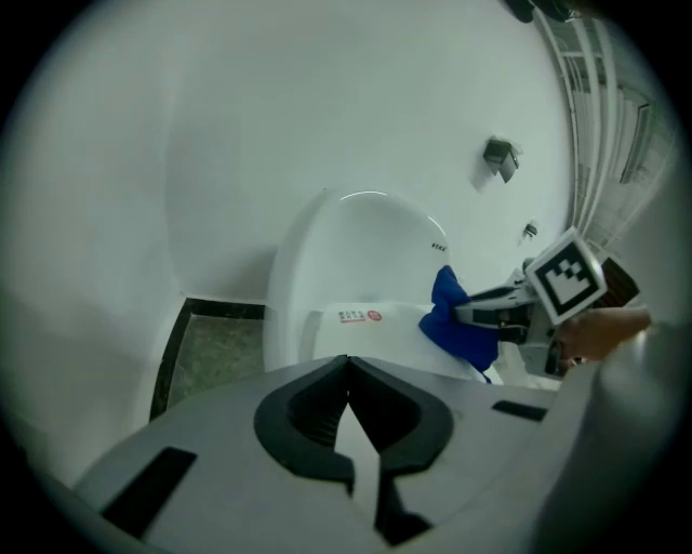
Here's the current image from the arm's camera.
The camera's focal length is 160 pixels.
As seen in the photo, which lies farther from the camera: the cloth at [454, 326] or the surface at [296, 304]? Use a full sentence.
Between the cloth at [454, 326] and the surface at [296, 304], the more distant from the lens is the cloth at [454, 326].
The surface at [250, 239] is how far from the camera? Use a full sentence.
The range from the camera to the surface at [250, 239] is 0.465 metres.
Quick one: depth of the surface at [284, 348]? Use a full sentence.
The camera is separated from the surface at [284, 348] by 0.155 metres.
Of the two, the surface at [486, 305] and the surface at [266, 194], which is closest to the camera? Use a full sentence.
Of the surface at [486, 305] and the surface at [266, 194], the one in front from the camera's view is the surface at [486, 305].
